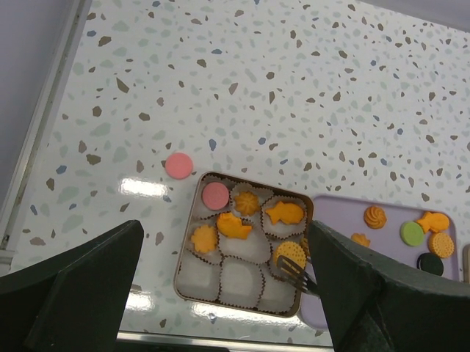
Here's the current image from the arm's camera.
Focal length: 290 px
In this gripper camera view, is the pink disc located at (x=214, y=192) too wide to fit between fingers that open to 70 mm? (yes/no)
Answer: no
Which direction, right or left, would a robot push the pink disc to get it to the orange fish-shaped cookie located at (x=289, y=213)?
Answer: right
